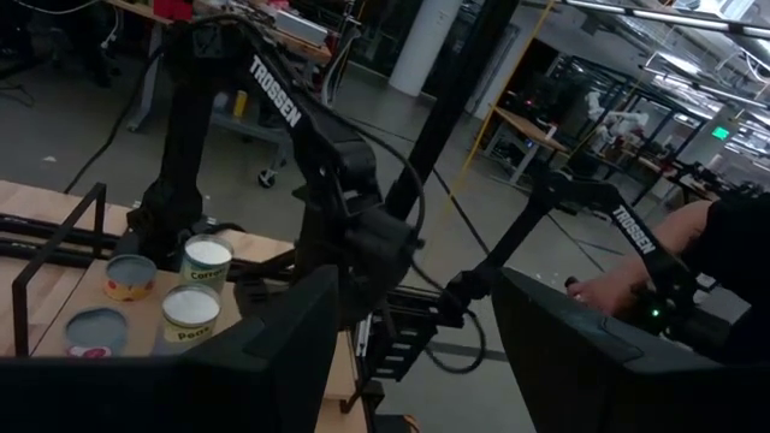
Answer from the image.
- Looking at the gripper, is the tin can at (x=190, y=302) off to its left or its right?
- That's left.
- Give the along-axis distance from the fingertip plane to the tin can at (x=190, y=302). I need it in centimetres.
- Estimated 31.4 centimetres.
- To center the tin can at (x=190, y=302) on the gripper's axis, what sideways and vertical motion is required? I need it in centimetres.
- It's 25.2 centimetres left and 20.1 centimetres down in the gripper's frame.
